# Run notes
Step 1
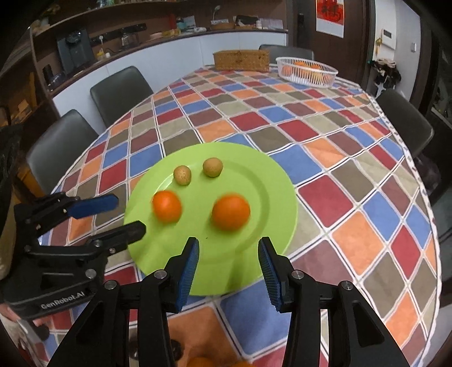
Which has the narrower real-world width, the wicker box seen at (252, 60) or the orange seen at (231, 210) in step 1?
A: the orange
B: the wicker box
A
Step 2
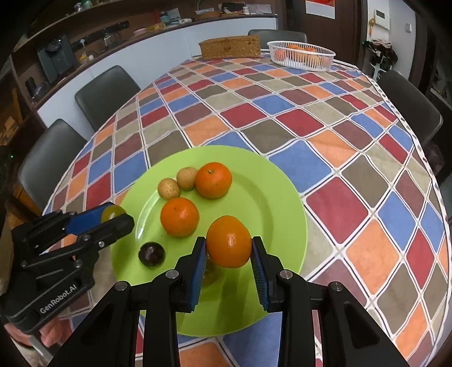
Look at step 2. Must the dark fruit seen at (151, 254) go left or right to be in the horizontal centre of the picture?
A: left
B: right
B
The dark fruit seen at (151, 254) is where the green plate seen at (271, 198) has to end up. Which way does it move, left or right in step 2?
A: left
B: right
A
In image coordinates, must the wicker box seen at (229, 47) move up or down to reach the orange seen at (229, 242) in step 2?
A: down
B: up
A
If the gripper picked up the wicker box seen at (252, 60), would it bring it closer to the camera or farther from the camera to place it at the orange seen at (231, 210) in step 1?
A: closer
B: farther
A
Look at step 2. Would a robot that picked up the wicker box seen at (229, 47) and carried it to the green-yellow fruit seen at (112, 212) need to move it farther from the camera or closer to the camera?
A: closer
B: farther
A
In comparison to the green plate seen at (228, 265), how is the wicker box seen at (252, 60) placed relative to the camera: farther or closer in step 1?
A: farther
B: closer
A
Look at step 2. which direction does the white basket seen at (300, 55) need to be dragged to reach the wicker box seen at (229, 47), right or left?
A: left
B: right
A
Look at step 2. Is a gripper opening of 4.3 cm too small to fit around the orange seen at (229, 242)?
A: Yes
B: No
B
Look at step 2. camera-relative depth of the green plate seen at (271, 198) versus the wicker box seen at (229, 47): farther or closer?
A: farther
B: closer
B
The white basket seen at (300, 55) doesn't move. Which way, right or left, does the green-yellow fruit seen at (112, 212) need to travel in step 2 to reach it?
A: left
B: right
B
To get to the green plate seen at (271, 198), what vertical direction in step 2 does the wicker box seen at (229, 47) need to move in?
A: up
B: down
B
